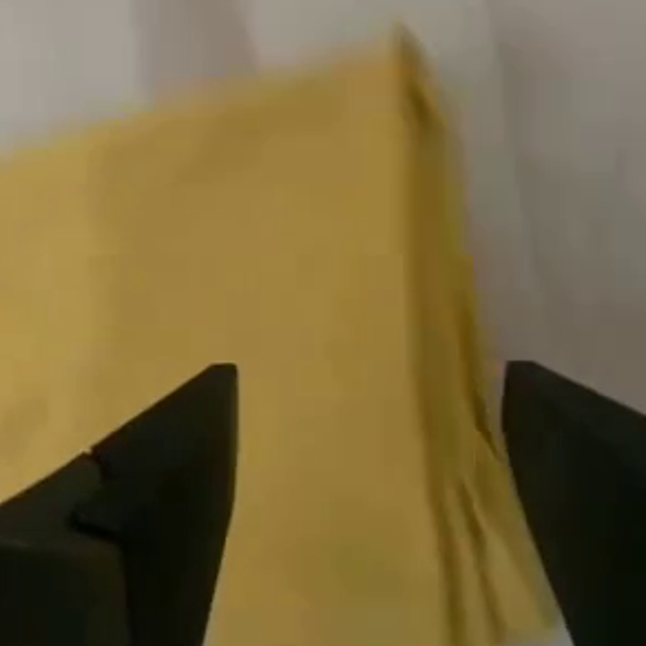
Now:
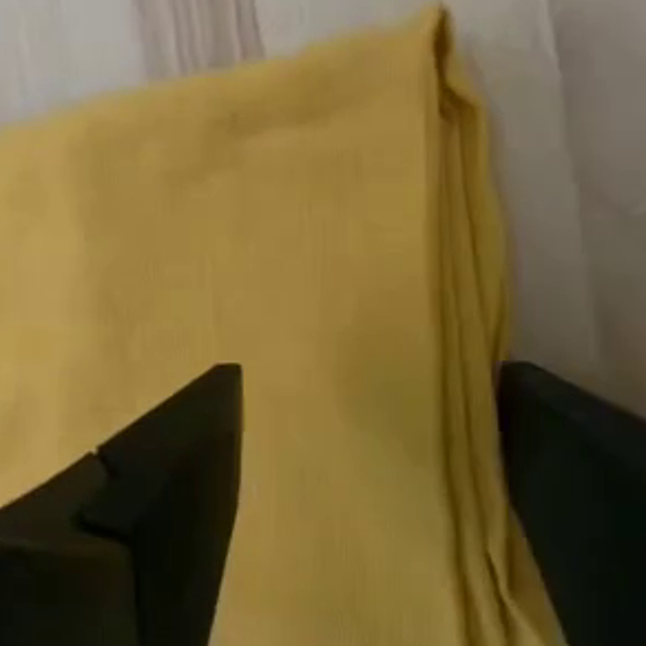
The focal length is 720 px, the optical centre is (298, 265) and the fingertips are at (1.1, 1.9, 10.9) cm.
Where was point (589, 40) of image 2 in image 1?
[524, 53]
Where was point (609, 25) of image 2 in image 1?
[541, 39]
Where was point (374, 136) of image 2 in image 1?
[354, 149]
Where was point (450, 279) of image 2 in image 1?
[424, 277]
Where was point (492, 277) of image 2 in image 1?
[458, 268]
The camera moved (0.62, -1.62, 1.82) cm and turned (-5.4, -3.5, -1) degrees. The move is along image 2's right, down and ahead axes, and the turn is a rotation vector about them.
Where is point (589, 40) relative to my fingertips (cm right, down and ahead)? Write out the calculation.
In image 1: (524, 53)
Lens distortion: small
Corrected for the turn = (524, 53) rotated by (5.4, 3.5, 1) degrees = (586, -24)
Shift in y = -24 - 40 = -64 px
Pixels from centre = -24 - 265 = -289 px
Depth = (focal length * move down - pixels from centre * move ahead) / shift = (720 * (-1.62) - (-289) * 1.82) / (-64) = (-1166.4 - (-525.98)) / (-64) = -640.42 / (-64) = 10.0 cm
Right of the camera = (x - centre x) * depth / focal length = (589 - 298) * 10.0 / 720 = 4.0 cm
Down from the camera = (y - centre y) * depth / focal length = (40 - 265) * 10.0 / 720 = -3.1 cm
Offset = (right, down, depth) - fingertips = (4.0, -3.1, 10.0) - (1.1, 1.9, 10.9) = (2.9, -5.0, -0.9) cm
Between the fingers? no
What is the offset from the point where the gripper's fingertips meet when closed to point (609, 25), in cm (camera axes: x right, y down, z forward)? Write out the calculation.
In image 1: (541, 39)
Lens distortion: small
Corrected for the turn = (541, 39) rotated by (5.4, 3.5, 1) degrees = (606, -39)
Shift in y = -39 - 25 = -64 px
Pixels from centre = -39 - 265 = -304 px
Depth = (focal length * move down - pixels from centre * move ahead) / shift = (720 * (-1.62) - (-304) * 1.82) / (-64) = (-1166.4 - (-553.28)) / (-64) = -613.12 / (-64) = 9.6 cm
Right of the camera = (x - centre x) * depth / focal length = (609 - 298) * 9.6 / 720 = 4.1 cm
Down from the camera = (y - centre y) * depth / focal length = (25 - 265) * 9.6 / 720 = -3.2 cm
Offset = (right, down, depth) - fingertips = (4.1, -3.2, 9.6) - (1.1, 1.9, 10.9) = (3.0, -5.1, -1.3) cm
Between the fingers? no
